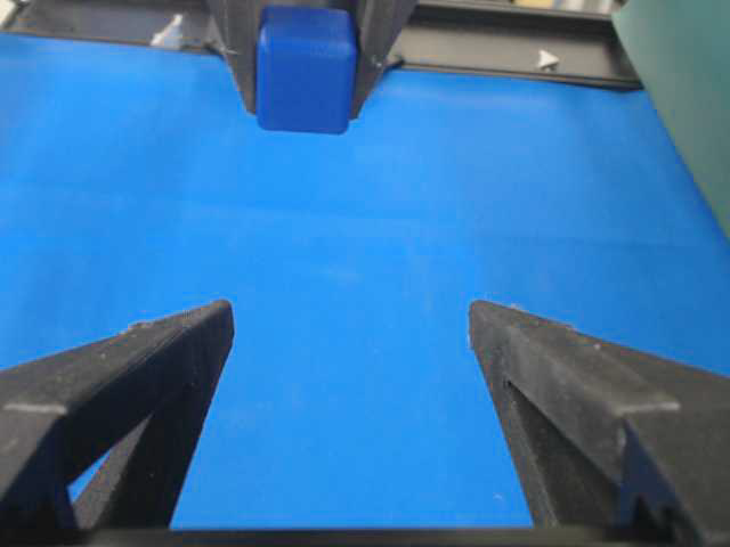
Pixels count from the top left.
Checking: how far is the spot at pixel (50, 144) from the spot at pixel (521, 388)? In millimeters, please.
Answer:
around 570mm
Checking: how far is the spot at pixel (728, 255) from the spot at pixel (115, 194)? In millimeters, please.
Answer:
around 489mm
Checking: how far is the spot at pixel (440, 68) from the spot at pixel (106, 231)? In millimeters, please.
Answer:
around 374mm
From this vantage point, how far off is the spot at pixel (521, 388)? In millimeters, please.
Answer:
around 126mm
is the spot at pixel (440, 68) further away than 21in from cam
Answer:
yes
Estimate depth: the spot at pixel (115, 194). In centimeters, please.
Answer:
around 57.3cm
